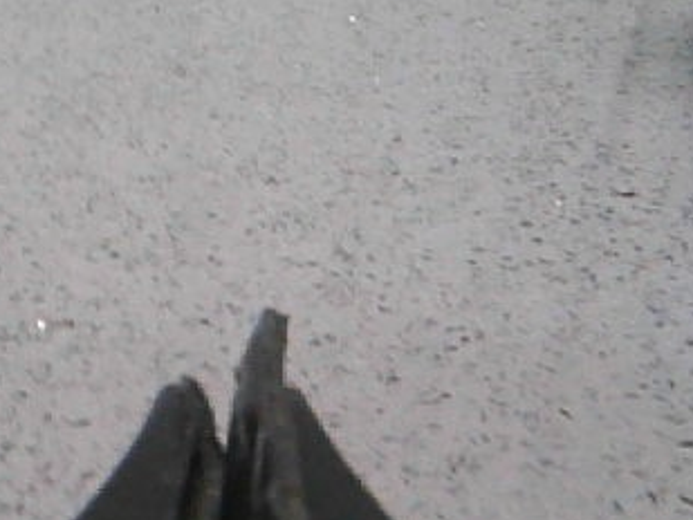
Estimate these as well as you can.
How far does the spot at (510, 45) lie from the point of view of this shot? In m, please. 0.369
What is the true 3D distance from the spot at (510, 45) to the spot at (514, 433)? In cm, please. 19.0
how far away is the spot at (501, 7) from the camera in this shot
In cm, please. 39.9
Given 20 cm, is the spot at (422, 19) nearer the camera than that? no
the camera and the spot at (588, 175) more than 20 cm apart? yes
